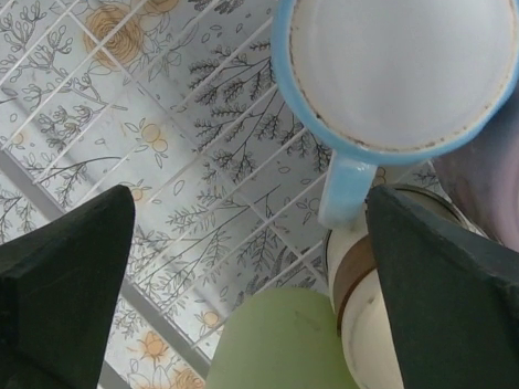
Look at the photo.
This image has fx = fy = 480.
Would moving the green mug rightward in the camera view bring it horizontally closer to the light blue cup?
yes
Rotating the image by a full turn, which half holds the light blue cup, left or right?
right
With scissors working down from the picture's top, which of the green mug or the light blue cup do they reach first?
the light blue cup
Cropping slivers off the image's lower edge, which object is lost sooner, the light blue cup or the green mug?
the green mug
